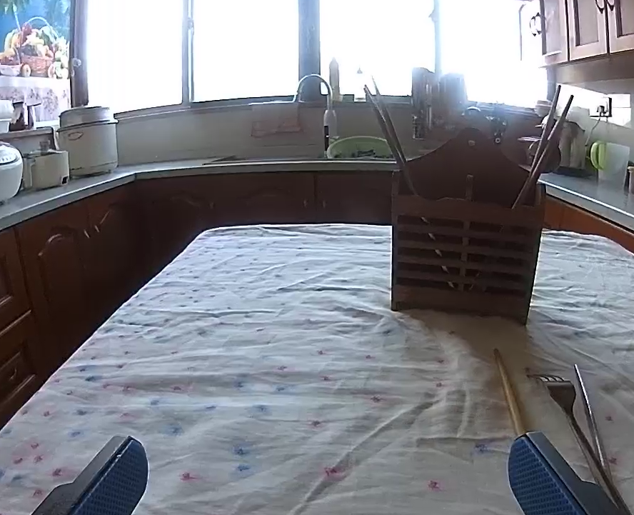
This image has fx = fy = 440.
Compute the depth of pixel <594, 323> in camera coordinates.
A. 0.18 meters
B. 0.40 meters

B.

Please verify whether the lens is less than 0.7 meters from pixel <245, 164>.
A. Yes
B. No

B.

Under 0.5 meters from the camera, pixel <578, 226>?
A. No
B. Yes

A.

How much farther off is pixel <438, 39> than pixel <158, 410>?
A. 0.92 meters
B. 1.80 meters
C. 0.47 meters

B.

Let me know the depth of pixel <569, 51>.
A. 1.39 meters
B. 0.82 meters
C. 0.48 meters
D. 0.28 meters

A.

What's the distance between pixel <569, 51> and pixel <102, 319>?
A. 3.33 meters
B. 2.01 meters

B.

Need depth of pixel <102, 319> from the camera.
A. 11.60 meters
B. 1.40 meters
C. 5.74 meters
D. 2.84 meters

B.

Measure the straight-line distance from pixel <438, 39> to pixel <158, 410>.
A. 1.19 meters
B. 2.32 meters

B.

